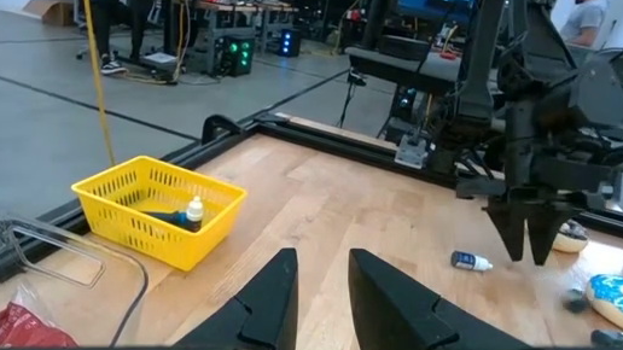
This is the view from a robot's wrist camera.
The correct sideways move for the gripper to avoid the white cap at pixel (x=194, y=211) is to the right.
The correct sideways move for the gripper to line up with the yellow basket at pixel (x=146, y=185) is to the left.
